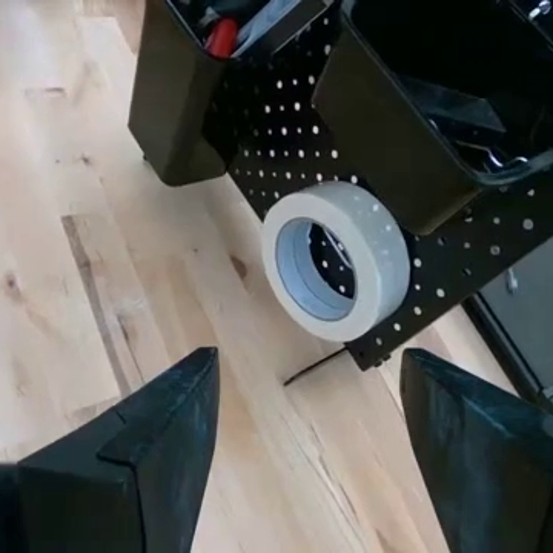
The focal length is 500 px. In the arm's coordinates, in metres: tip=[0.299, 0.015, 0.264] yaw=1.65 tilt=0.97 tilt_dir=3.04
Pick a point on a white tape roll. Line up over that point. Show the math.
White tape roll: at (335, 205)
Going straight down, the gripper lands at: (175, 527)
Gap right in the picture ≈ 0.075 m
Gap up in the picture ≈ 0.185 m
Picture right, in the arm's axes = (cos(yaw), sin(yaw)) = (cos(1.65), sin(1.65)) = (-0.079, 0.997)
Picture up, in the arm's axes = (-sin(yaw), cos(yaw)) = (-0.997, -0.079)
Move = gap right × picture right + gap up × picture up = 0.075 × (-0.079, 0.997) + 0.185 × (-0.997, -0.079) = (-0.190, 0.060) m
New position = tip + move = (0.299, 0.015) + (-0.190, 0.060) = (0.109, 0.075) m
Length of the move = √((-0.190)² + 0.060²) = 0.199 m
Lined up before moving (within 0.02 m)? 0.199 ≥ 0.02, so no
